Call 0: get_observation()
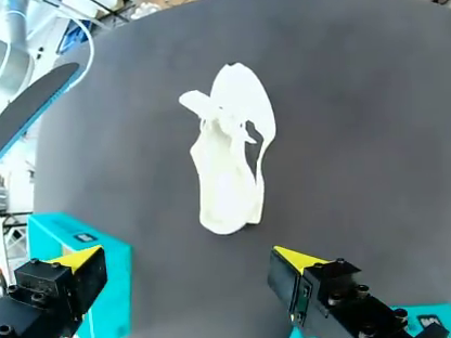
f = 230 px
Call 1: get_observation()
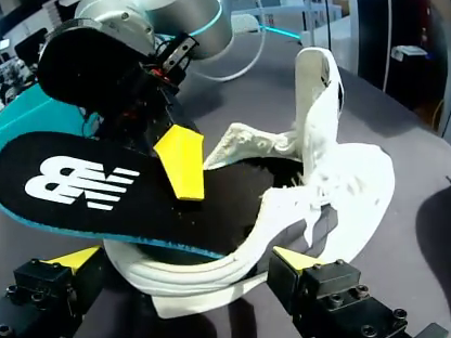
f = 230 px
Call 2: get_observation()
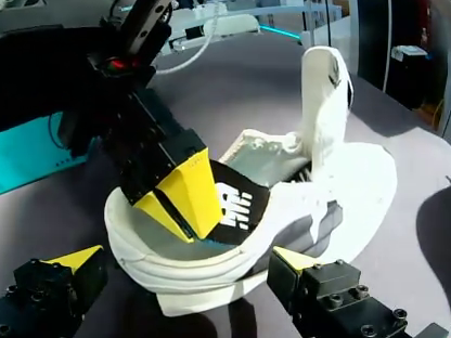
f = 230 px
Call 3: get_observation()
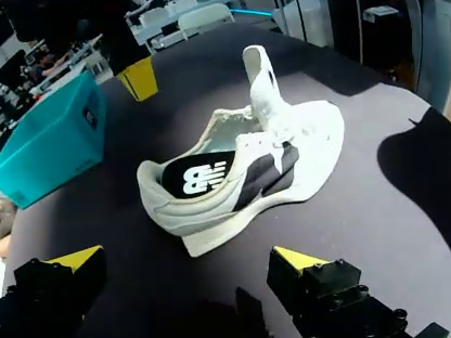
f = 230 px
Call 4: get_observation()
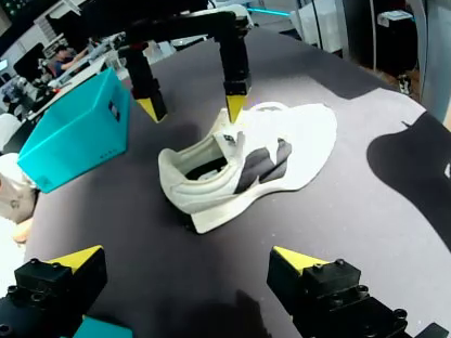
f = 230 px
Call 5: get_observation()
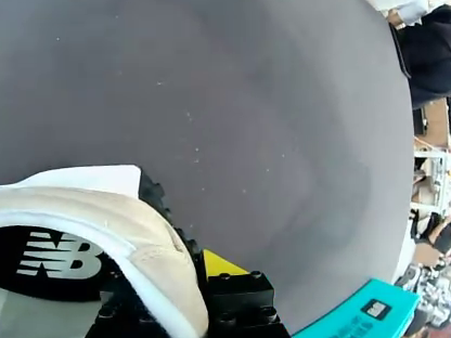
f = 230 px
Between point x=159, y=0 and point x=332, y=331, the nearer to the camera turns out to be point x=159, y=0.
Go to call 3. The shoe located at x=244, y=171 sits 21.3 centimeters from the camera.
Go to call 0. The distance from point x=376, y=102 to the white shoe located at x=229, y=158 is 28.6 centimeters.
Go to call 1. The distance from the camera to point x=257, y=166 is 17.6 centimeters.
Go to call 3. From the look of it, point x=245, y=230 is 27.2 centimeters from the camera.
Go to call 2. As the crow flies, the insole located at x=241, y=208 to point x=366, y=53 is 203.9 centimeters.
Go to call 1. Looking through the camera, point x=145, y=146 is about 13.6 centimeters away.
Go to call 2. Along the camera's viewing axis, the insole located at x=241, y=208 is 13.6 centimeters out.
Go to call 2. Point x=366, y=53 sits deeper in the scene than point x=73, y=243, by 123.3 centimeters.
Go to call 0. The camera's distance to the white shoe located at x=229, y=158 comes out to 34.5 centimeters.
